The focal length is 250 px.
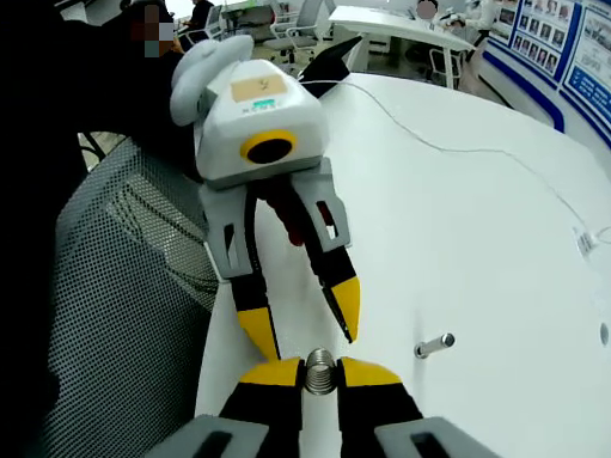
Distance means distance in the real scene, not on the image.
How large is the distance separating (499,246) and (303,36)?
8.474 ft

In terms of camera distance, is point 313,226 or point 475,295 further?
point 475,295

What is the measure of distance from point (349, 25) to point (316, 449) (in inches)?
82.25

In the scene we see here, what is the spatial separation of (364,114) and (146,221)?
1.346ft

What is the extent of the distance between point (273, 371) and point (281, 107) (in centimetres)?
10.9

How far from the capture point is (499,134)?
1.394 feet

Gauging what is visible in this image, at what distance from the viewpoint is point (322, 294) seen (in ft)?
0.804

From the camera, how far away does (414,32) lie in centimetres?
132.2

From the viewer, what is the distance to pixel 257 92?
105mm

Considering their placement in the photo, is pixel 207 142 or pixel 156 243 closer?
pixel 207 142

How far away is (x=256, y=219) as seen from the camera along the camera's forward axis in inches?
11.95

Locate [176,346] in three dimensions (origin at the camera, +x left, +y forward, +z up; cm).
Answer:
(14.2, 22.7, -12.4)

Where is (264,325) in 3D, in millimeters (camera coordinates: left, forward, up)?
(26, 148, -60)

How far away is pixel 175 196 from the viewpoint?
0.250m

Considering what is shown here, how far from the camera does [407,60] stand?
183.8cm

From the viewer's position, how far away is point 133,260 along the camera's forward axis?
0.662 ft

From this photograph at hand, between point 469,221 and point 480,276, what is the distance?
0.270 feet

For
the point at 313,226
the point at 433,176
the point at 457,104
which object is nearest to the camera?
the point at 313,226

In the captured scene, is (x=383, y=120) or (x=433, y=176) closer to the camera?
(x=433, y=176)

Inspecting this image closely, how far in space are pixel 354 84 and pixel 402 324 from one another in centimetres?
54.9

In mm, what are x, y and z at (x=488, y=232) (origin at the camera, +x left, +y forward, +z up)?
(-246, 277, -2)

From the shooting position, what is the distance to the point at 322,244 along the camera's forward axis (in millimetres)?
160

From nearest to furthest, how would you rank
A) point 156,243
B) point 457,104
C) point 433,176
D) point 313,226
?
1. point 313,226
2. point 156,243
3. point 433,176
4. point 457,104
